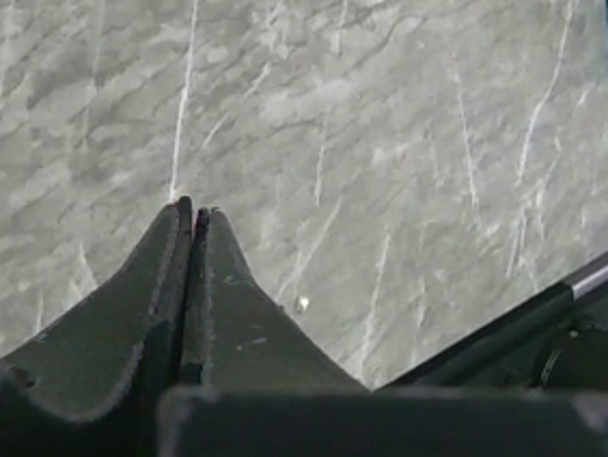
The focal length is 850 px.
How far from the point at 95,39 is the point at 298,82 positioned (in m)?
0.098

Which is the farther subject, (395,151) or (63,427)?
(395,151)

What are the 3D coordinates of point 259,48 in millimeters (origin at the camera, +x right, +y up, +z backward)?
(-19, 76, -353)

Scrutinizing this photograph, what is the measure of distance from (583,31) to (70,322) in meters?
0.436

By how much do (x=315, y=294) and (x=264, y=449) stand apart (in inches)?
15.20

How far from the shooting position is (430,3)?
0.400 meters

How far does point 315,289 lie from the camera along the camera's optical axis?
1.369 ft

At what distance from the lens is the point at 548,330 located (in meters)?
0.525

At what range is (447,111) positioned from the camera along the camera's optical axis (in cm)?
43.0

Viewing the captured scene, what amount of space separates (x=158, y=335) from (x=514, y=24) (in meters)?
0.389

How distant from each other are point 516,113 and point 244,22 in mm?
182

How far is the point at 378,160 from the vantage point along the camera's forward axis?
0.413 meters

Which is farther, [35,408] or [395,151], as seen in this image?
[395,151]

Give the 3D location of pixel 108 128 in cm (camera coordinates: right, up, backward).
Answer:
(-7.6, 3.9, -32.4)

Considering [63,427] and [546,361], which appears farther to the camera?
[546,361]

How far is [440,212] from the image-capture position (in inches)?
17.76

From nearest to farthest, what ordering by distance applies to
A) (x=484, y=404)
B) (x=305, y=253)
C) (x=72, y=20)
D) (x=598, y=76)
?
(x=484, y=404) < (x=72, y=20) < (x=305, y=253) < (x=598, y=76)

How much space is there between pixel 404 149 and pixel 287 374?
0.348 m

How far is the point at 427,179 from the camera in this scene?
43.8cm

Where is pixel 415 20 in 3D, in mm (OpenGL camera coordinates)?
(53, 99, -398)

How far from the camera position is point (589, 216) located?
0.530m

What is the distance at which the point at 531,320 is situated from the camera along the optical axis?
1.699ft

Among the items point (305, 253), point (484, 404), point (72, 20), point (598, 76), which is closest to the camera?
point (484, 404)
